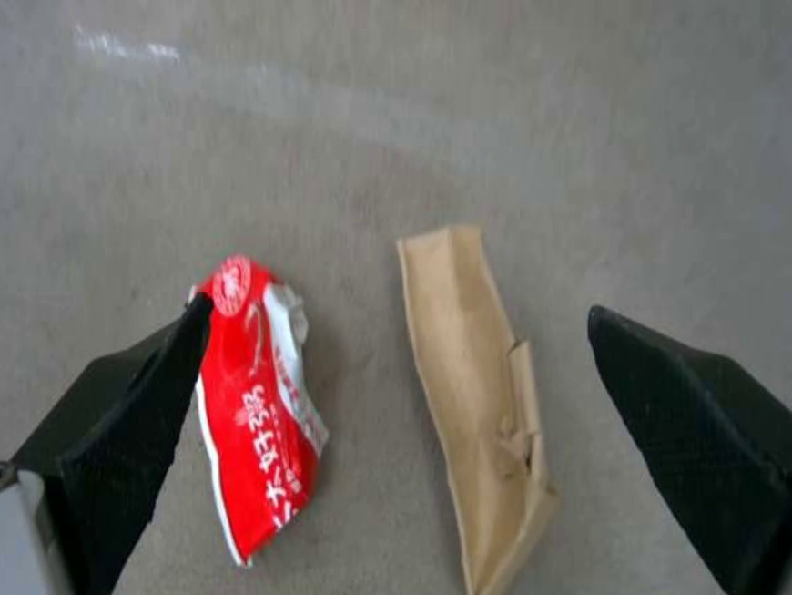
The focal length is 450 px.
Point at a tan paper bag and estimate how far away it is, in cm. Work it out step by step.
Location: (477, 400)
Edge pixels: (433, 425), (537, 402)
Span in pixels = sqrt((537 - 433)**2 + (425 - 402)**2) = 107 px
Physical span ~ 6.9 cm
Distance from the camera = focal length * physical span / span in pixels = 450 * 6.9 / 107 = 29.0 cm
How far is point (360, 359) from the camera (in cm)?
36.0
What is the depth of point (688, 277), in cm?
37.9
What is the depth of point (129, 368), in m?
0.093
